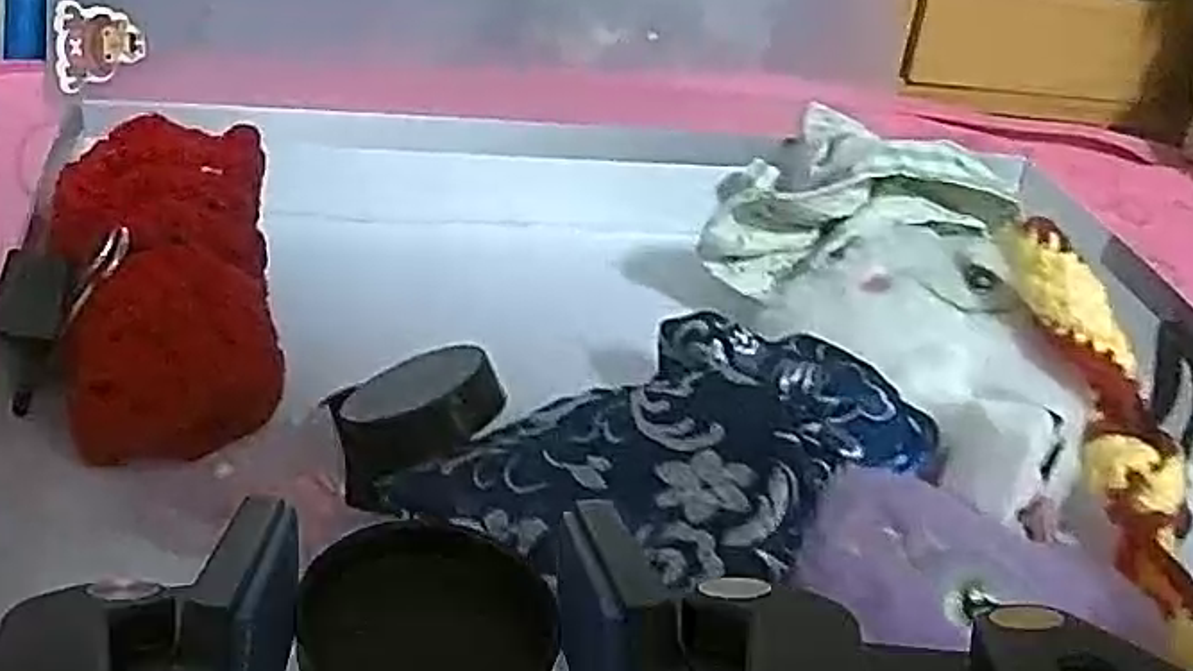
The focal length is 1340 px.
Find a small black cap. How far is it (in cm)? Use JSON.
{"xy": [417, 407], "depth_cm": 26.5}
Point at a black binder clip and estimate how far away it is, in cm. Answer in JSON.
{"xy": [36, 308], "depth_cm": 26.7}
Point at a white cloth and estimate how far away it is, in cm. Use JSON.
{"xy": [909, 317], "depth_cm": 29.2}
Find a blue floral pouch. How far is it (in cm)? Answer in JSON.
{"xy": [676, 460], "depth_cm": 24.6}
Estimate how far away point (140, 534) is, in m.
0.253
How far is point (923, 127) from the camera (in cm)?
50.4
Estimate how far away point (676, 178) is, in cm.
39.1
